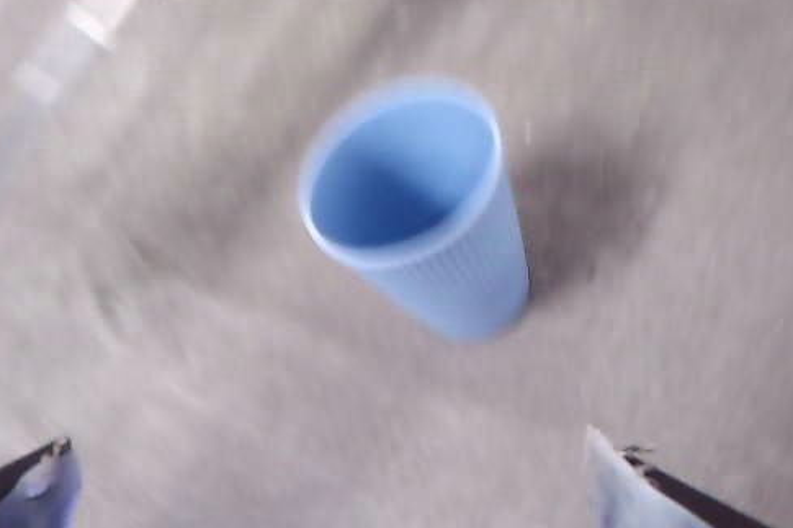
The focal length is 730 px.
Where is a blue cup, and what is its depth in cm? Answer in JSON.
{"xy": [407, 200], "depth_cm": 34.4}
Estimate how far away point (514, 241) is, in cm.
30.6
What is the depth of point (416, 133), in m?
0.312
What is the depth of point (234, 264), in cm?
44.9
